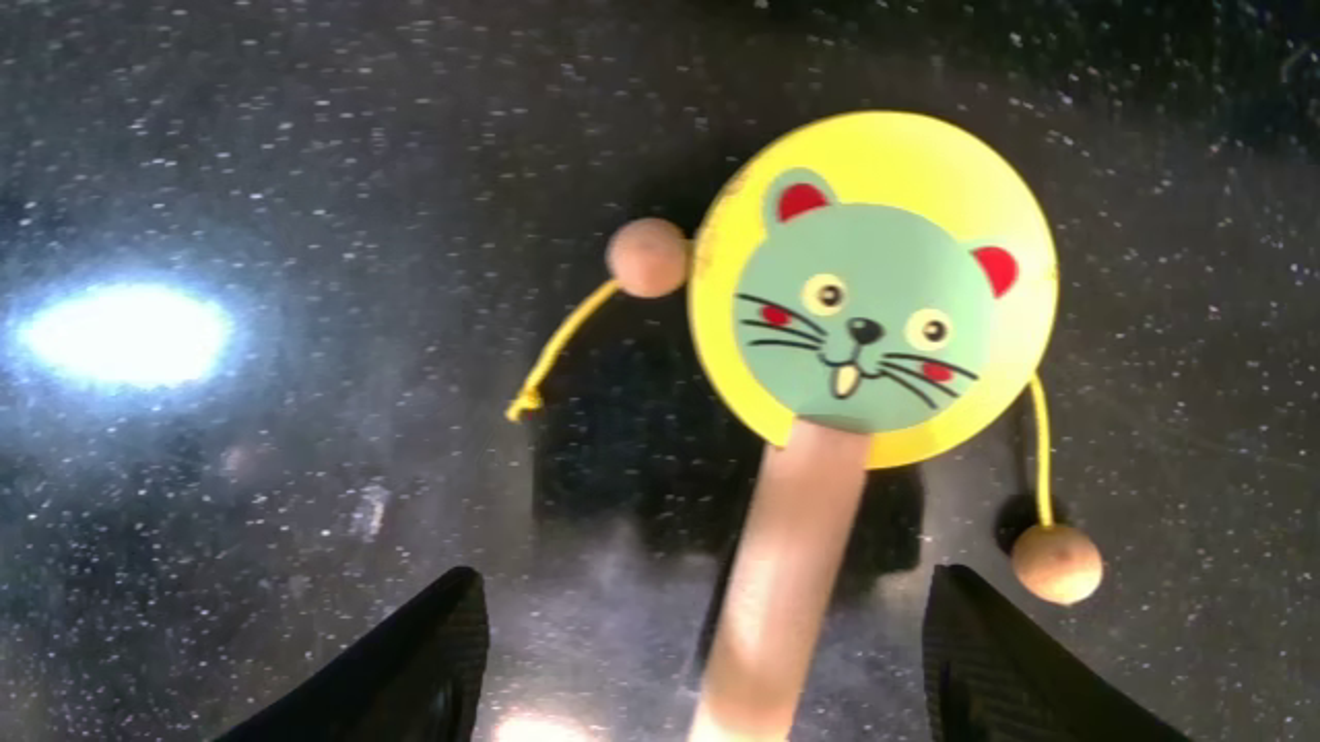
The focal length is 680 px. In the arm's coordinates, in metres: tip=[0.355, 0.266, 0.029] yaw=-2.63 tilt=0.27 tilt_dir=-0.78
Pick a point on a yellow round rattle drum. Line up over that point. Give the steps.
Yellow round rattle drum: pixel (869, 264)
Where the gripper would land: (667, 533)
Offset right in the picture ≈ 0.026 m
Offset up in the picture ≈ 0.047 m
Picture right, in the arm's axes = (cos(yaw), sin(yaw)) = (cos(-2.63), sin(-2.63)) = (-0.872, -0.490)
Picture up, in the arm's axes = (-sin(yaw), cos(yaw)) = (0.490, -0.872)
Move = offset right × picture right + offset up × picture up = 0.026 × (-0.872, -0.490) + 0.047 × (0.490, -0.872) = (0.000, -0.054) m
Target = tip + move = (0.355, 0.266) + (0.000, -0.054) = (0.355, 0.212) m
Length of the move = √(0.000² + (-0.054)²) = 0.054 m
Lined up already (within 0.02 m)? 0.054 ≥ 0.02, so no
